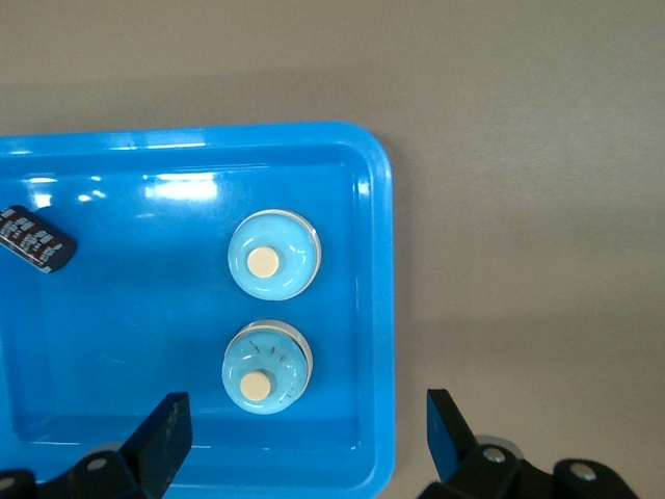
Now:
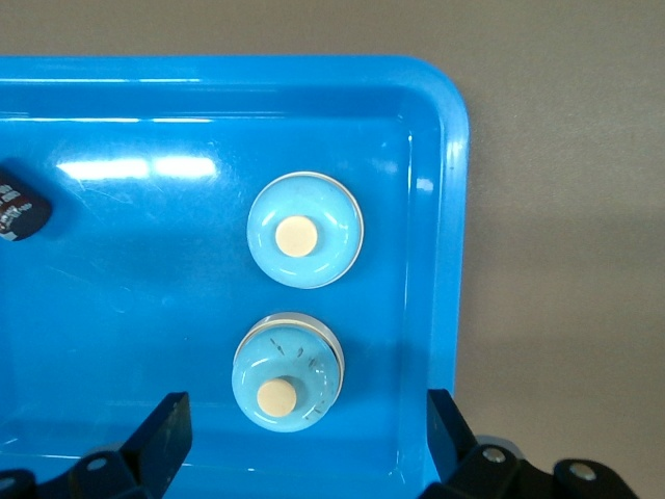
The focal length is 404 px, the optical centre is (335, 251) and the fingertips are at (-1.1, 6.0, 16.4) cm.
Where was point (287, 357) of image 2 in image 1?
[262, 354]
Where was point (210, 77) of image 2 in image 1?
[198, 143]
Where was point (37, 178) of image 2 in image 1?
[65, 223]
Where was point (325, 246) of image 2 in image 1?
[286, 268]
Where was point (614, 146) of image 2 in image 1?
[514, 177]
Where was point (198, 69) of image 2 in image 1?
[189, 137]
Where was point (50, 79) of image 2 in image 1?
[76, 150]
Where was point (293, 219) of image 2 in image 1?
[260, 249]
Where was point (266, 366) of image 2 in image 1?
[247, 362]
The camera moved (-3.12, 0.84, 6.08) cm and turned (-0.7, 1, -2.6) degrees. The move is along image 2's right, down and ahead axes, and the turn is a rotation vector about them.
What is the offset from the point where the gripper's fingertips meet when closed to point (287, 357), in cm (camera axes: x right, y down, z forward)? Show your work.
Match in image 1: (262, 354)
Lens distortion: small
Corrected for the turn = (262, 354) rotated by (0.7, -1, 2.6) degrees = (250, 346)
Disparity in x = 250 - 287 = -37 px
Pixels from centre = 250 - 335 = -85 px
Depth = (focal length * move right - pixels from centre * move ahead) / disparity = (404 * (-3.12) - (-85) * 6.08) / (-37) = (-1260.48 - (-516.8)) / (-37) = -743.68 / (-37) = 20.1 cm
Right of the camera = (x - centre x) * depth / focal length = (287 - 335) * 20.1 / 404 = -2.4 cm
Down from the camera = (y - centre y) * depth / focal length = (357 - 251) * 20.1 / 404 = 5.3 cm
From the fingertips = (right, down, depth) - fingertips = (-2.4, 5.3, 20.1) - (-1.1, 6.0, 16.4) = (-1.3, -0.7, 3.7) cm
If I closed now, would that point be between the fingertips? no
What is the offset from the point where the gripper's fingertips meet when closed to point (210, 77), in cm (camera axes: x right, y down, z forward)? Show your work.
Match in image 1: (198, 143)
Lens distortion: small
Corrected for the turn = (198, 143) rotated by (0.7, -1, 2.6) degrees = (195, 131)
Disparity in y = 131 - 77 = 54 px
Pixels from centre = 131 - 251 = -120 px
Depth = (focal length * move down - pixels from centre * move ahead) / disparity = (404 * 0.84 - (-120) * 6.08) / 54 = (339.36 - (-729.6)) / 54 = 1068.96 / 54 = 19.8 cm
Right of the camera = (x - centre x) * depth / focal length = (210 - 335) * 19.8 / 404 = -6.1 cm
Down from the camera = (y - centre y) * depth / focal length = (77 - 251) * 19.8 / 404 = -8.5 cm
From the fingertips = (right, down, depth) - fingertips = (-6.1, -8.5, 19.8) - (-1.1, 6.0, 16.4) = (-5.0, -14.5, 3.4) cm
If I closed now, would that point be between the fingertips? no
